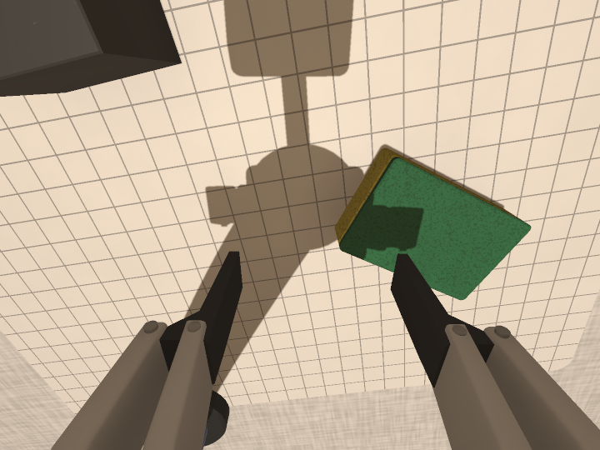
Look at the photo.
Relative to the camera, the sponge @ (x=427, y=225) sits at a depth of 7 inches.
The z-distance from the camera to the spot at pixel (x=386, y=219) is 7 inches.
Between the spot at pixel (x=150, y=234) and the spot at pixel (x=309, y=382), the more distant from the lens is the spot at pixel (x=309, y=382).
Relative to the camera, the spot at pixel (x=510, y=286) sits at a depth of 10 inches.
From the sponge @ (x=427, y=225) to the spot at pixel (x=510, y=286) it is 5 inches.
